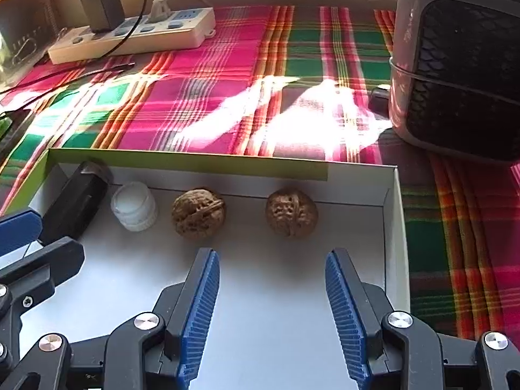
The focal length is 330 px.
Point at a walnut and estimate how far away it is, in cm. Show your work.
Pixel: (198, 210)
Endpoints: (171, 213), (225, 213)
Size in the image = 225 - 171 = 54 px
True size: about 2.9 cm
Distance from the camera = focal length * true size / size in the image = 330 * 2.9 / 54 = 17.7 cm
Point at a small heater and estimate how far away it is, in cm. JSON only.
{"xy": [482, 40], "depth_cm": 14.4}
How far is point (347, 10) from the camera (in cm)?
41.0
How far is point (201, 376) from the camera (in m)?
0.134
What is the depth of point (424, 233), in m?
0.178
